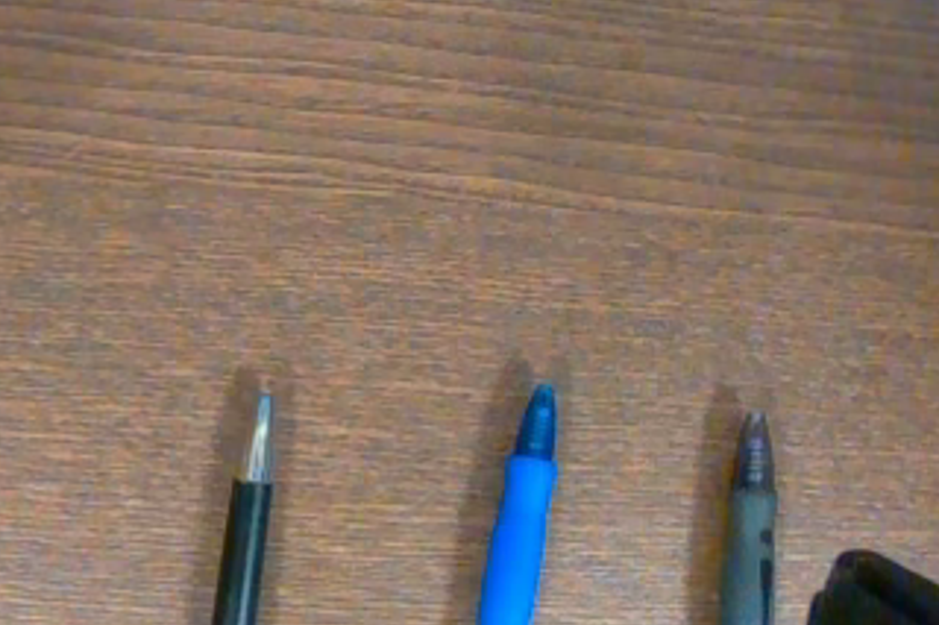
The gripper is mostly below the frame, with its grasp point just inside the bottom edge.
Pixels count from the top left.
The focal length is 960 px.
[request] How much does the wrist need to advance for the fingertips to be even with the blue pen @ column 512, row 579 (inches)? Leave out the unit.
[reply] 3
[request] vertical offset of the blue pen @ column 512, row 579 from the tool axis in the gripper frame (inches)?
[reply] 3 down
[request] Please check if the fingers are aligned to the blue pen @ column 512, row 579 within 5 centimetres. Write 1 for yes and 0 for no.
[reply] 0
